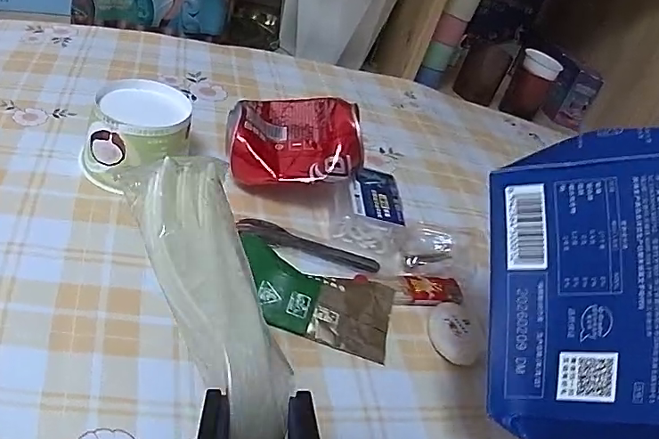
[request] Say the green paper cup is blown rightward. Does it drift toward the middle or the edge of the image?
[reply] The middle.
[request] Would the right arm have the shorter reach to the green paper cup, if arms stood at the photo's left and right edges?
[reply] No.
